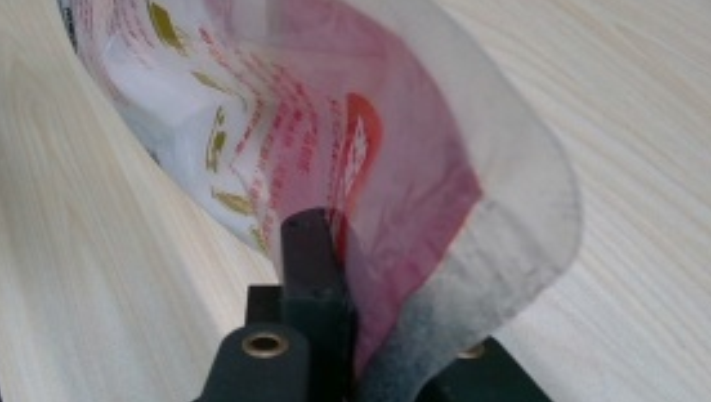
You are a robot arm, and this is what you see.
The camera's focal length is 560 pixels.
What's the depth to the pouch at <279, 78> (mm)? Just the number.
Answer: 118
Who's farther from the camera here, the surface at <336, 251> or the surface at <549, 318>?
Answer: surface at <549, 318>
Work out how far the surface at <246, 47> is from the camera's viewpoint. (Unit: mm) Just the number.
Answer: 123
Out of the surface at <287, 171> and the surface at <583, 300>, which is closer in?
Answer: surface at <287, 171>
The pouch at <279, 78> from the surface at <11, 202>, distance (mm)? Just the number.
Answer: 291
depth from camera for the surface at <11, 202>
(Unit: mm) Just the number.
Answer: 327
Give me the range from the camera to the surface at <583, 325>. (Unit: mm) Just the number.
Answer: 282
